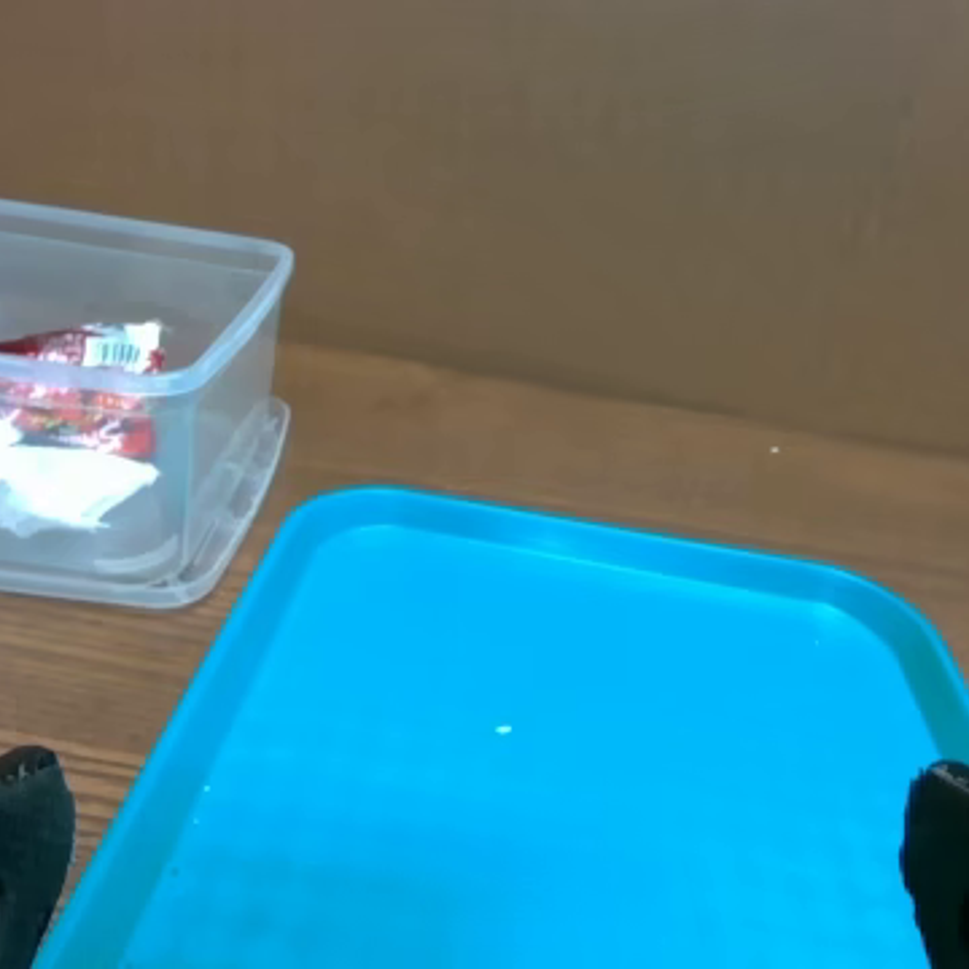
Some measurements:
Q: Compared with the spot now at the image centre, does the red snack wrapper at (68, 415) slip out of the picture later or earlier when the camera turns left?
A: Later
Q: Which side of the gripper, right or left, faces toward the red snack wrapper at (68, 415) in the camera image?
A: Left
